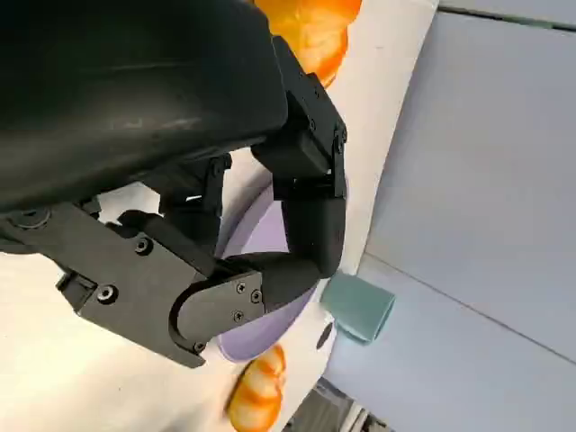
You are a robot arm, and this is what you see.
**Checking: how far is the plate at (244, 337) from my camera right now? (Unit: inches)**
Approx. 13 inches.

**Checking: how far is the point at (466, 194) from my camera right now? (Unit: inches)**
Approx. 19 inches.

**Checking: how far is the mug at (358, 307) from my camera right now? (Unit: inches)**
Approx. 19 inches.

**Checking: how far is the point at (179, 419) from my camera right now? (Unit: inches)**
Approx. 13 inches.

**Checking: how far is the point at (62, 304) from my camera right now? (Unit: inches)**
Approx. 7 inches.

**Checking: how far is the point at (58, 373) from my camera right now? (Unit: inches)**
Approx. 8 inches.

